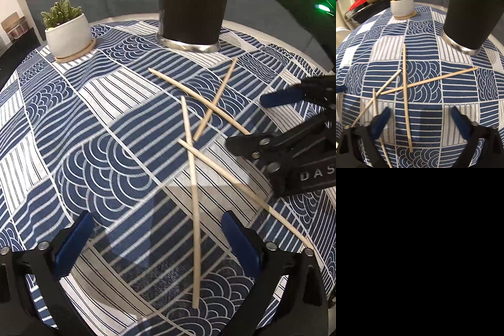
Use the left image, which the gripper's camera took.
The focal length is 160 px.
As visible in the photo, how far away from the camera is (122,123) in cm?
14.0

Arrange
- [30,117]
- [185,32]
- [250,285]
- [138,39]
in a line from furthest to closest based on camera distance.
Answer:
[138,39] > [185,32] > [30,117] > [250,285]

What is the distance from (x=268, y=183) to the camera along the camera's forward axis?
0.129 m

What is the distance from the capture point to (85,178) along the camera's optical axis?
0.391 ft

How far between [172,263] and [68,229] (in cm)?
7.5

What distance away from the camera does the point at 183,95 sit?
15.8cm

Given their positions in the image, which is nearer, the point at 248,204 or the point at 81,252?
the point at 81,252

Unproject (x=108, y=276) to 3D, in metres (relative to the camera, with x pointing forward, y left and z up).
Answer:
(0.093, 0.043, -0.082)

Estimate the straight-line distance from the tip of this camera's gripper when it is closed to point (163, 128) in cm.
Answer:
7.1

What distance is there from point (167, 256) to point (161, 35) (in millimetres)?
302

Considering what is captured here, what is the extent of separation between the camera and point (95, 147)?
0.130 meters

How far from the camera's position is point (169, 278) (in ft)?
0.319

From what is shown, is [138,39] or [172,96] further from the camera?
[138,39]

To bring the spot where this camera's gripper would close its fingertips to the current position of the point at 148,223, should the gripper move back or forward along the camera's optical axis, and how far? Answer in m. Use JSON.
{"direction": "back", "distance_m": 0.019}

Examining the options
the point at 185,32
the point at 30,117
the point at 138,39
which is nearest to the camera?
the point at 30,117

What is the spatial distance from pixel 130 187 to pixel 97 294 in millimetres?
94

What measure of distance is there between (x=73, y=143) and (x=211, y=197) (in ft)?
0.432

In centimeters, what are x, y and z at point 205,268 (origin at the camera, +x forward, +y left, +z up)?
(10.1, -3.0, -7.5)

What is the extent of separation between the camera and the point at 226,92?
166mm

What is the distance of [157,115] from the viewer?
14.6 cm

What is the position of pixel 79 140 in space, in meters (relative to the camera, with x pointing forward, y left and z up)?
(0.131, 0.082, 0.026)

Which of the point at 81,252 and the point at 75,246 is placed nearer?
the point at 75,246

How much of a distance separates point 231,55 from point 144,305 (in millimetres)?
343

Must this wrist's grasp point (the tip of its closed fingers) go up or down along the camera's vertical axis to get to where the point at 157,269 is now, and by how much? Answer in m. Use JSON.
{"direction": "down", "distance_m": 0.039}

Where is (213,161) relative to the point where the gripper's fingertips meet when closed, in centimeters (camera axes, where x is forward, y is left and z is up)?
(0.2, -4.8, 4.1)

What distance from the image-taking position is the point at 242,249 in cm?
7.7

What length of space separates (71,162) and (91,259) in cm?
8.5
